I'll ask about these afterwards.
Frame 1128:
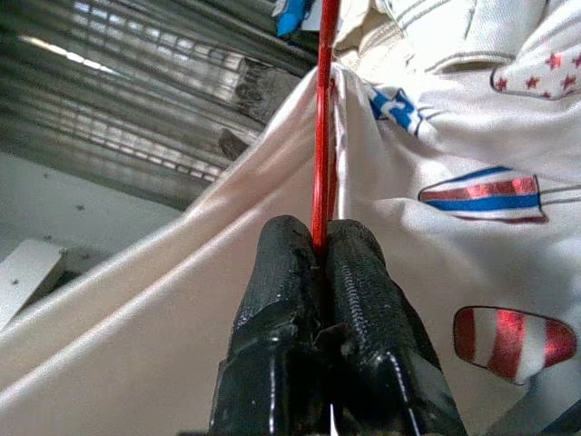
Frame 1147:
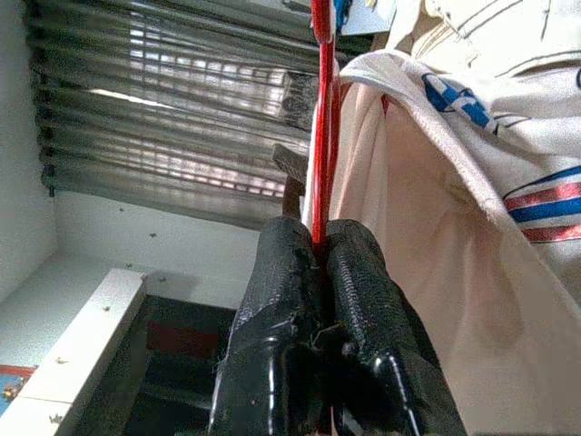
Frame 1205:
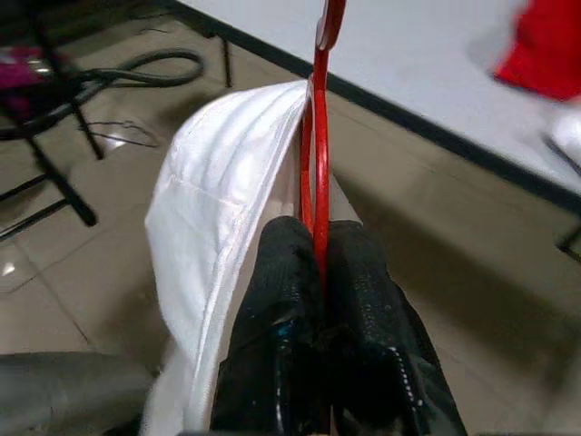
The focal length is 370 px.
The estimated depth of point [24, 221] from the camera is 107.6 centimeters.
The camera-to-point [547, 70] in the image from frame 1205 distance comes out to 24.5 centimeters.
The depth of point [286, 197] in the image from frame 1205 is 12.0 centimeters.
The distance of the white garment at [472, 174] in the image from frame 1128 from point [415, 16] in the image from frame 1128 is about 8.9 centimeters.
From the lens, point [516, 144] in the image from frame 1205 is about 20.8 centimeters away.
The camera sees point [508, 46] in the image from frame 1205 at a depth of 27.9 centimeters.
